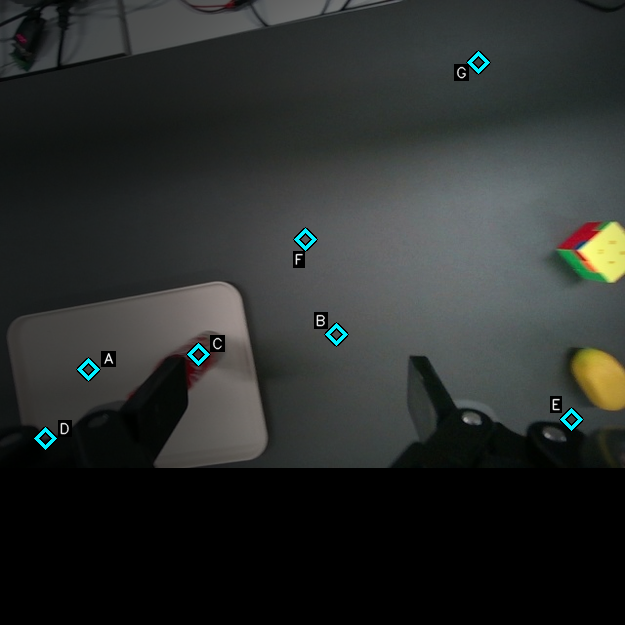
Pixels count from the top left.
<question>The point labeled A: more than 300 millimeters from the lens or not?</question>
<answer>yes</answer>
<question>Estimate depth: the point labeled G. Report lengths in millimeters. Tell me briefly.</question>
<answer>Somewhere near 529 millimeters.</answer>
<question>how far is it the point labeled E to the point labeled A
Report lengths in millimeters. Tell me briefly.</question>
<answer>Roughly 703 millimeters in a straight line.</answer>
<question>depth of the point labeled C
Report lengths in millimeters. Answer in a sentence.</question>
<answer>It's about 481 millimeters away.</answer>
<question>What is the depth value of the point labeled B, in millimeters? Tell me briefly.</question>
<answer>About 540 millimeters.</answer>
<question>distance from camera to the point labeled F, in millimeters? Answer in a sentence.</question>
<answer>That's 546 millimeters.</answer>
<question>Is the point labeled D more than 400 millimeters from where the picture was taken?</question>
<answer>yes</answer>
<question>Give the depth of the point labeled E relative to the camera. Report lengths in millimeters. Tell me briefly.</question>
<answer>Close to 512 millimeters.</answer>
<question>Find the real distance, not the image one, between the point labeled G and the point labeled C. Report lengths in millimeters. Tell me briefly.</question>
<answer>Estimated: 553 millimeters.</answer>
